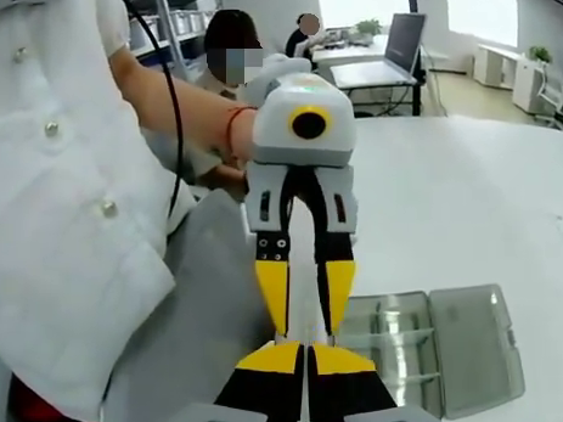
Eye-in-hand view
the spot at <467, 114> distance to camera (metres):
2.21
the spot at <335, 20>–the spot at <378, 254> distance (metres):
4.61
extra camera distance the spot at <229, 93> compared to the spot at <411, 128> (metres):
0.23
